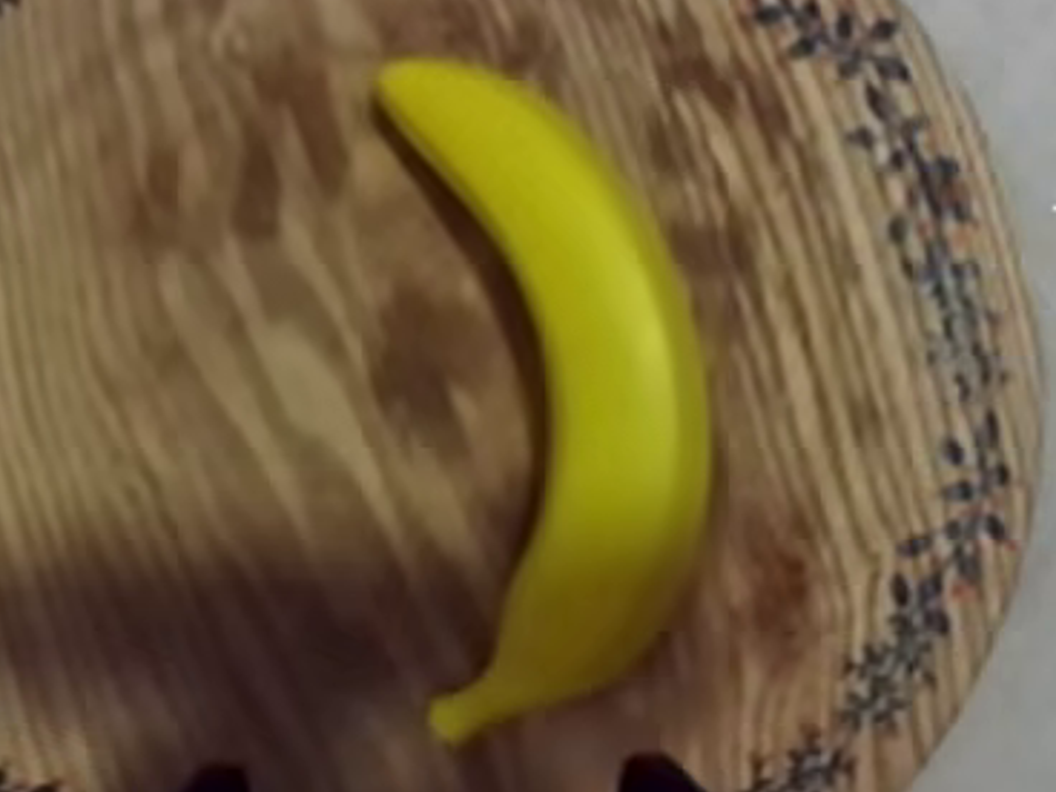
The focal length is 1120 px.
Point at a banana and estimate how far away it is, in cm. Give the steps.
Pixel: (598, 583)
Edges: (528, 90), (580, 693)
Apparent size = sqrt((580 - 528)^2 + (693 - 90)^2) = 605 px
Physical size: about 14.3 cm
Depth = focal length * physical size / apparent size = 1120 * 14.3 / 605 = 26.5 cm
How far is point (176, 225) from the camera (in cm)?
27.2
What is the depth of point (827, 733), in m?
0.245
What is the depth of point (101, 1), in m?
0.275
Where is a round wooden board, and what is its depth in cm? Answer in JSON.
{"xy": [162, 388], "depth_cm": 27.2}
